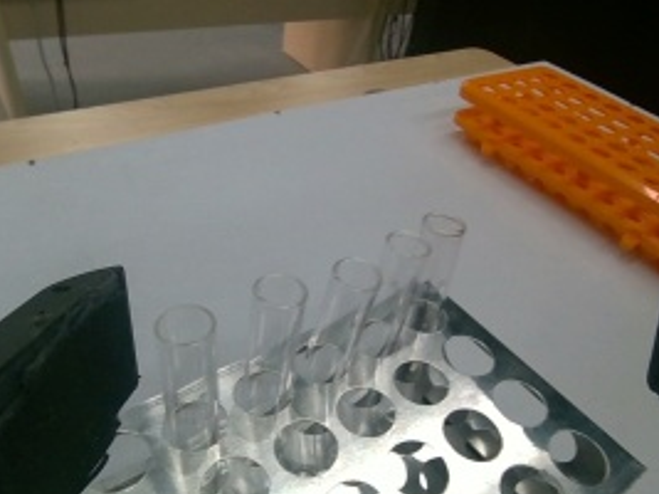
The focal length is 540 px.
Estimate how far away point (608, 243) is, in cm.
39.0
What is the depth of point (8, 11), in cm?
128.2
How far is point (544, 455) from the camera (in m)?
0.166
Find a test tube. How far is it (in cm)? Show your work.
Position in the image: (322, 356)
Edges: (302, 412), (359, 260)
Size in pixels = √((359 − 302)² + (412 − 260)²) = 162 px
Real size ≈ 5.0 cm
Depth = focal length × real size / size in pixels = 540 × 5.0 / 162 = 16.7 cm
